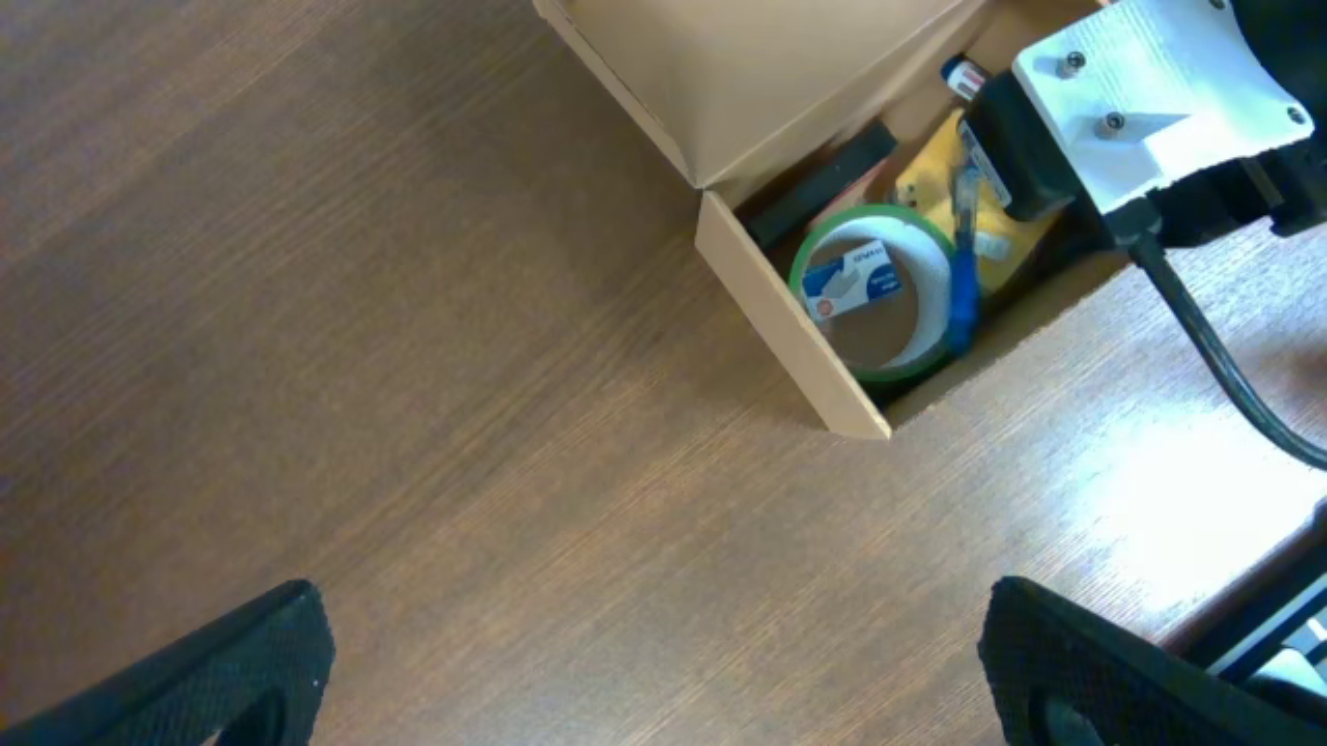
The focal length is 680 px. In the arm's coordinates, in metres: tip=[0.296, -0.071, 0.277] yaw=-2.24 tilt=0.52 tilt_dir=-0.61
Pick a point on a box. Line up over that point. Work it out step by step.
Box: at (749, 81)
Where the gripper would land: (682, 466)
Gap right in the image ≈ 0.029 m
Gap up in the image ≈ 0.176 m
Image right, in the arm's axes = (cos(yaw), sin(yaw)) = (cos(-2.24), sin(-2.24)) = (-0.620, -0.784)
Image up, in the arm's axes = (-sin(yaw), cos(yaw)) = (0.784, -0.620)
Move = gap right * image right + gap up * image up = 0.029 * (-0.620, -0.784) + 0.176 * (0.784, -0.620) = (0.120, -0.132) m
New position = tip + move = (0.296, -0.071) + (0.120, -0.132) = (0.416, -0.203) m
Length of the move = sqrt(0.120^2 + (-0.132)^2) = 0.178 m
Lined up already (within 0.02 m)? 0.178 >= 0.02, so no
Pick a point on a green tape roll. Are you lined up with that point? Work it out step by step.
Green tape roll: at (886, 224)
Where the gripper would land: (682, 466)
Gap right in the image ≈ 0.105 m
Gap up in the image ≈ 0.127 m
Image right, in the arm's axes = (cos(yaw), sin(yaw)) = (cos(-2.24), sin(-2.24)) = (-0.620, -0.784)
Image up, in the arm's axes = (-sin(yaw), cos(yaw)) = (0.784, -0.620)
Move = gap right * image right + gap up * image up = 0.105 * (-0.620, -0.784) + 0.127 * (0.784, -0.620) = (0.034, -0.161) m
New position = tip + move = (0.296, -0.071) + (0.034, -0.161) = (0.330, -0.232) m
Length of the move = sqrt(0.034^2 + (-0.161)^2) = 0.165 m
Lined up (within 0.02 m)? 0.165 >= 0.02, so no
